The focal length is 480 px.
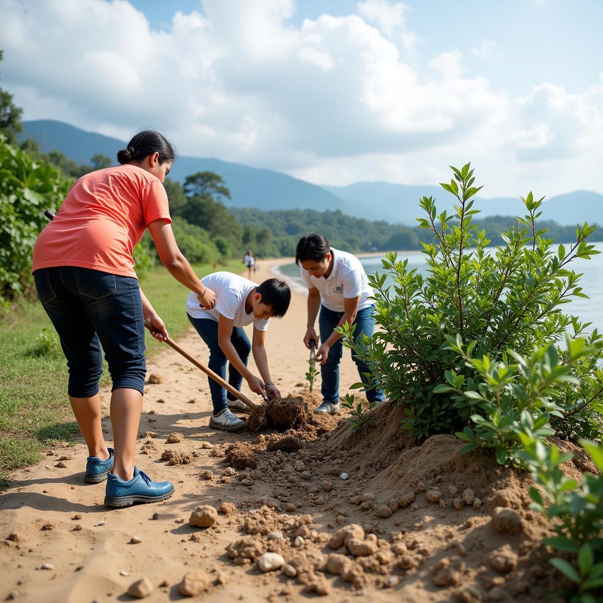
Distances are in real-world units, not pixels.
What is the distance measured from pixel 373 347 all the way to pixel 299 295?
2221 centimetres

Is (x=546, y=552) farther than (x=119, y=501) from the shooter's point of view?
No

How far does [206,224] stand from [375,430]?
6117 cm

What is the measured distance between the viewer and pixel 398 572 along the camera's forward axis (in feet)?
6.30

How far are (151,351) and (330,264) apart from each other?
163 inches

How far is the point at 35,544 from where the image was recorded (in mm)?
2230

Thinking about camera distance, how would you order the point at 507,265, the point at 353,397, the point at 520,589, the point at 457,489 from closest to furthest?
the point at 520,589 → the point at 457,489 → the point at 507,265 → the point at 353,397

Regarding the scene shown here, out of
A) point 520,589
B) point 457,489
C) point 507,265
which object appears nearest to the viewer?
point 520,589

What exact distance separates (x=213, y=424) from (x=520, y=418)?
2.78 m

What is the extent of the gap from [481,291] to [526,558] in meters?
1.57

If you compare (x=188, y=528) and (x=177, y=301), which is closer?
(x=188, y=528)

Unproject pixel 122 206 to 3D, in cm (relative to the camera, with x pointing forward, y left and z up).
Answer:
(264, 98, 52)

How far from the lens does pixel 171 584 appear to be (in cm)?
195

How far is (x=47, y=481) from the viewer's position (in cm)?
292

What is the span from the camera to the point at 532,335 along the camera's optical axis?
9.43 feet

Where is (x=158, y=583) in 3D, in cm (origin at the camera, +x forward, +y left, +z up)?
(195, 58, -114)

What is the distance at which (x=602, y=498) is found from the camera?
1539 mm

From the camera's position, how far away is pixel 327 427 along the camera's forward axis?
3979 mm

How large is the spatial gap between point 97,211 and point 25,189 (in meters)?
8.18

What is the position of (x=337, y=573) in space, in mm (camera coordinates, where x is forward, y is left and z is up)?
(1968, -146, -1112)

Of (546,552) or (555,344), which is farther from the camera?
(555,344)

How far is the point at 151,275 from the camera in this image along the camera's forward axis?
24.8m

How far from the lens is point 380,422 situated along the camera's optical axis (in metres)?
3.37
